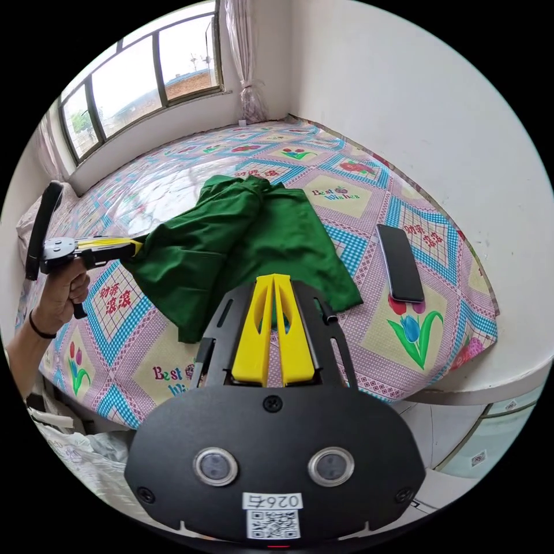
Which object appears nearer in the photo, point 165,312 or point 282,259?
point 165,312

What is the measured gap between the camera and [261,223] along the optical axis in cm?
38.2

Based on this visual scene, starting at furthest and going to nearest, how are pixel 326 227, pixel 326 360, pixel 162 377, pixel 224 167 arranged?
pixel 224 167
pixel 326 227
pixel 162 377
pixel 326 360

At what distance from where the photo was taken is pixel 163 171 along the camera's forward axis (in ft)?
2.414

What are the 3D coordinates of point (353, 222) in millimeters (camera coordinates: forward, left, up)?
(400, -209, 157)

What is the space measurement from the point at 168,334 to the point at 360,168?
3.038 feet

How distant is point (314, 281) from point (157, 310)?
34.2cm

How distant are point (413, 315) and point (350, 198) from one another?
39.1cm

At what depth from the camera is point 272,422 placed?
39 millimetres

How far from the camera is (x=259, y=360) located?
0.212 feet

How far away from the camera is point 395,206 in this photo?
1.453ft

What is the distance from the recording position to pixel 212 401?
44 mm

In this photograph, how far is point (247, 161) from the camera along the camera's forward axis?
63.9cm

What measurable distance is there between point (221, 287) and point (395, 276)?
0.371 m

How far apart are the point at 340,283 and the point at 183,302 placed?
28.9cm

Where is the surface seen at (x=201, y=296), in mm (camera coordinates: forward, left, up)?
(259, 131, -29)

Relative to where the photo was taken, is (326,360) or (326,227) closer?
(326,360)

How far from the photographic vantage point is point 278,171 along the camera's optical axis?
56.4 centimetres

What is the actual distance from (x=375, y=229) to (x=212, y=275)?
41.8cm

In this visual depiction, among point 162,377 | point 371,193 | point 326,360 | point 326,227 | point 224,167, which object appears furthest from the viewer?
point 224,167

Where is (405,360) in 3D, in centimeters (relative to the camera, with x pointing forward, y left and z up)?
(24.1, -25.9, -16.4)

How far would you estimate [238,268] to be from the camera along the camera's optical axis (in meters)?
0.325

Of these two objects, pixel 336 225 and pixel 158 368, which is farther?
pixel 336 225
